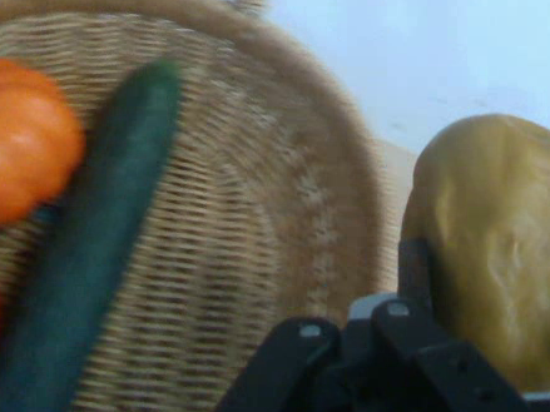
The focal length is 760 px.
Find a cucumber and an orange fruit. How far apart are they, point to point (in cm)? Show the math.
Cucumber: pixel (80, 259), depth ≈ 32.2 cm
Orange fruit: pixel (25, 147), depth ≈ 32.1 cm
Gap in the image plane ≈ 5.3 cm
Depth gap = 32.2 − 32.1 = 0.1 cm
Distance = √(gap in the image plane² + depth gap²) = √(5.3² + 0.1²) = 5.3 cm
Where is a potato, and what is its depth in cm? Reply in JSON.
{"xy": [521, 249], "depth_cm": 16.6}
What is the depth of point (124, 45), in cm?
38.9
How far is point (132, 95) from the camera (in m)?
0.369
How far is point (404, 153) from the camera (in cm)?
44.6
